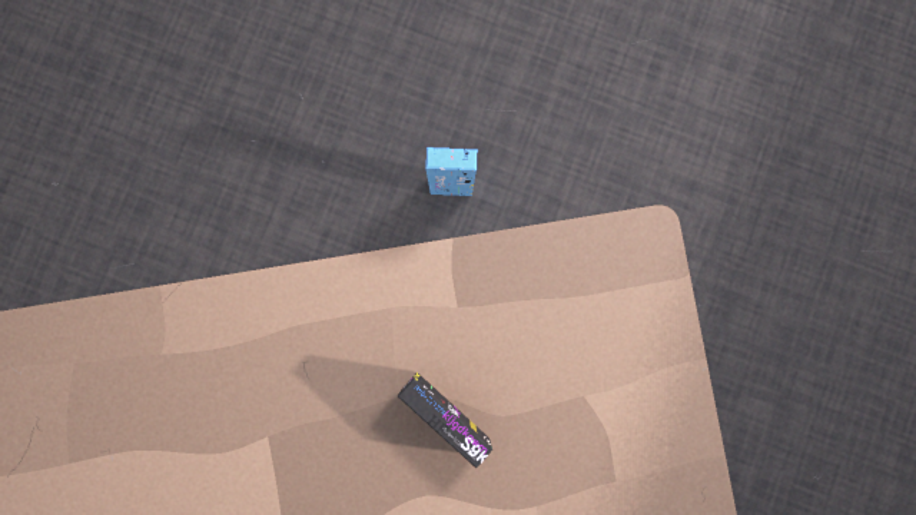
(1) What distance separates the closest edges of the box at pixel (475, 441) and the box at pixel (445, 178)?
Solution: 9.7 cm
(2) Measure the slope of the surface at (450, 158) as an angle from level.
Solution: 1 deg
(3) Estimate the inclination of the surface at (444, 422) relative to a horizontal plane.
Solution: 0 deg
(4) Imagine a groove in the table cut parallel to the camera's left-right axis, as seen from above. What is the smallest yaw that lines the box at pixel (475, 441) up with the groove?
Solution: 42 deg
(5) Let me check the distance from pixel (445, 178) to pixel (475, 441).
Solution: 12.9 cm
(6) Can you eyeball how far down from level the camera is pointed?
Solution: 85 deg
